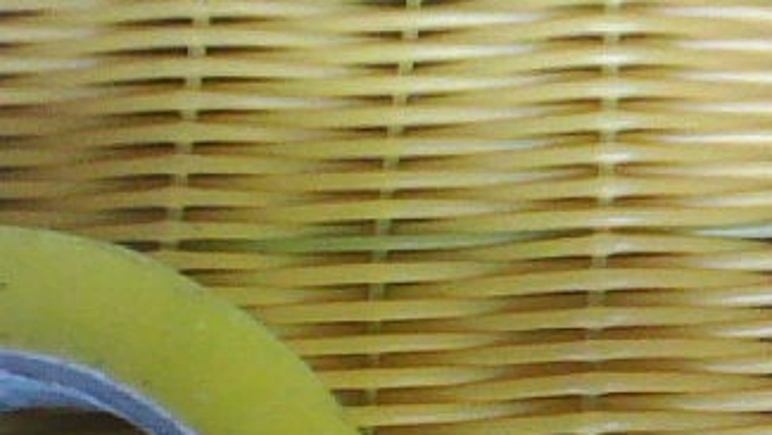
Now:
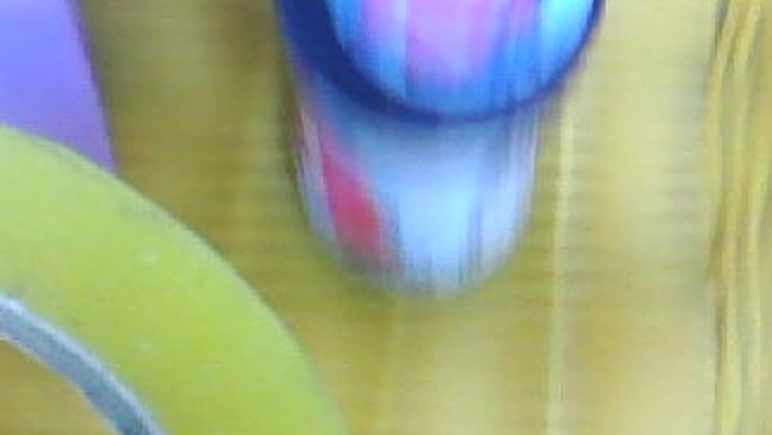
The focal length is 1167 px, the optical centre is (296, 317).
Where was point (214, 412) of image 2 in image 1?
moved
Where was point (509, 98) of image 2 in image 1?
out of view
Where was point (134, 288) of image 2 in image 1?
moved
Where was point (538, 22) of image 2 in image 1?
out of view
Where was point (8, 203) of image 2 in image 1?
moved
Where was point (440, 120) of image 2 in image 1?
out of view
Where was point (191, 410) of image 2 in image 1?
moved
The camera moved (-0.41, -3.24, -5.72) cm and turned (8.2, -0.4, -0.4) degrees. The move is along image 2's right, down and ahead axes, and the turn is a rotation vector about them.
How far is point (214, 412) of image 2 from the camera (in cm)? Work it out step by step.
In image 1: it moved, so can't triangulate
Depth by eye ≈ 8.8 cm
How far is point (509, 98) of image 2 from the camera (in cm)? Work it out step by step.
In image 1: out of view, so can't triangulate
Depth by eye ≈ 17.9 cm
